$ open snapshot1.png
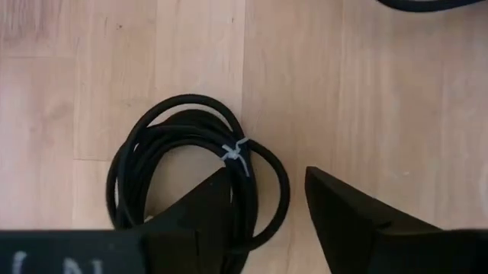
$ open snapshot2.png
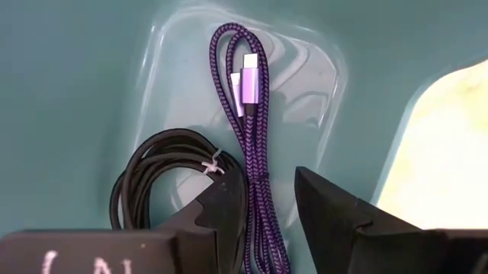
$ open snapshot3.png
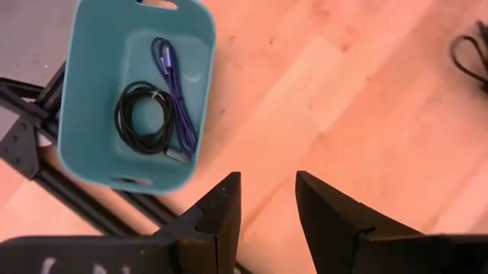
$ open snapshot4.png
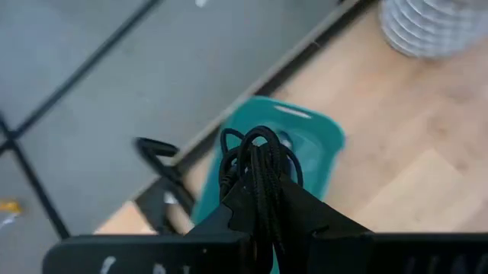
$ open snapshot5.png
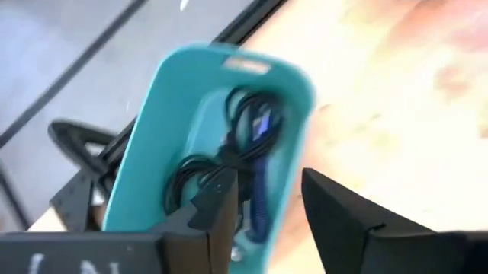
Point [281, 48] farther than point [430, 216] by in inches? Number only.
2.3
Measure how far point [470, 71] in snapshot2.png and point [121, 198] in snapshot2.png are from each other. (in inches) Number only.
8.6
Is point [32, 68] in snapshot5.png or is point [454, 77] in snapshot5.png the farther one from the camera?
point [32, 68] in snapshot5.png
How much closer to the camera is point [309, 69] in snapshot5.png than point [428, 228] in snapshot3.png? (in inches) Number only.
2.4
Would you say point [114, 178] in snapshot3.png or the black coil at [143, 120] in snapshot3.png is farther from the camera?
black coil at [143, 120] in snapshot3.png
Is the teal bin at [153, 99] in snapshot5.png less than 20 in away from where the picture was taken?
yes
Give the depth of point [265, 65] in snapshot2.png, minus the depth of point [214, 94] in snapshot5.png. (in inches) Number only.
-6.4
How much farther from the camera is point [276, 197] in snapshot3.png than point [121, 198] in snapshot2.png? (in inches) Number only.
7.3
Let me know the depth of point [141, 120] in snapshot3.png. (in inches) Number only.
13.3
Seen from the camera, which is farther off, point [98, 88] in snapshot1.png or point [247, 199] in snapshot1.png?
point [98, 88] in snapshot1.png
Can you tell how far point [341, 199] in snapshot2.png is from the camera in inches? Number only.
2.9
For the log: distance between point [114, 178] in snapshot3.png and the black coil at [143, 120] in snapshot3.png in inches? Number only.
3.5
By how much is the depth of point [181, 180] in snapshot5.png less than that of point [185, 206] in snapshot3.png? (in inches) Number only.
2.3
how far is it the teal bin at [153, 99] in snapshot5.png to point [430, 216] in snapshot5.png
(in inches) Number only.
11.5
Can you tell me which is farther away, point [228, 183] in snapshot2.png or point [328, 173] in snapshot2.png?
point [328, 173] in snapshot2.png
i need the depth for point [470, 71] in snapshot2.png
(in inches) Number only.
5.3
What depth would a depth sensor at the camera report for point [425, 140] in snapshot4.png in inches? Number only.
13.1
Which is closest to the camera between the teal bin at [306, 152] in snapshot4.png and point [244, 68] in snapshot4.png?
teal bin at [306, 152] in snapshot4.png
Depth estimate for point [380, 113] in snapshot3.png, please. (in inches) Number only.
13.2
